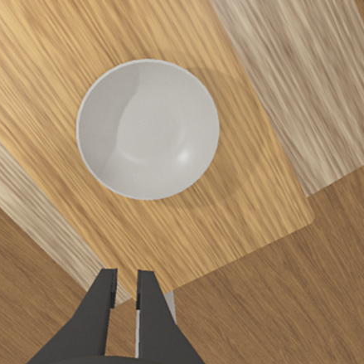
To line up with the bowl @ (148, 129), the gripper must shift right.
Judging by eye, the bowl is 447 millimeters from the camera.
